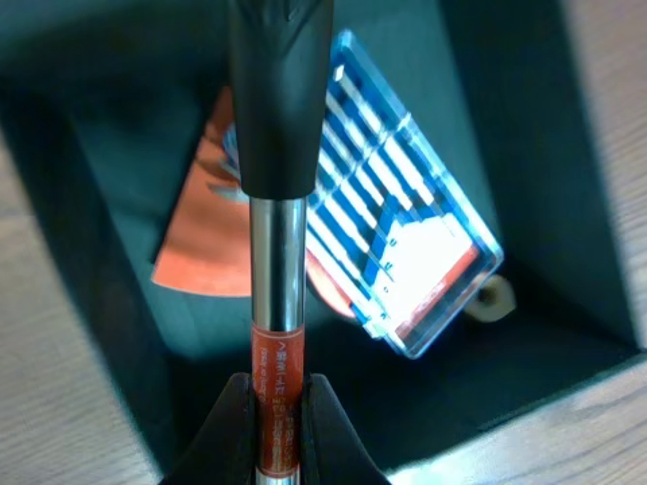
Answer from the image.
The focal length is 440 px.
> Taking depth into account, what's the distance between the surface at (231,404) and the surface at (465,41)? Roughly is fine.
0.21 m.
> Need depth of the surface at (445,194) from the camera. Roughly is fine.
0.21 m.
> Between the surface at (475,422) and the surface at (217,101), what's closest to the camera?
The surface at (475,422).
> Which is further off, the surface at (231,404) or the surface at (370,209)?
The surface at (370,209).
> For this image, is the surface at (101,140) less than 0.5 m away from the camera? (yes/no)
Yes.
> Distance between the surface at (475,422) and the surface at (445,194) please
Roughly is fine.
0.10 m.
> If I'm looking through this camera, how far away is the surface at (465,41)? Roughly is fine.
0.22 m.
